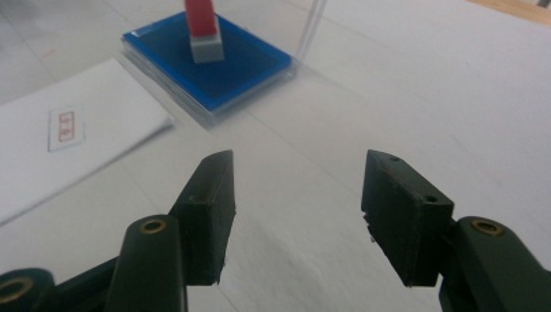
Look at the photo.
| the spot at pixel (181, 136) depth estimate | 21 centimetres |
| the spot at pixel (55, 197) range from camera | 18 centimetres |
| the spot at pixel (181, 136) to the small red-and-white stamp block at (203, 26) straight line | 8 centimetres |
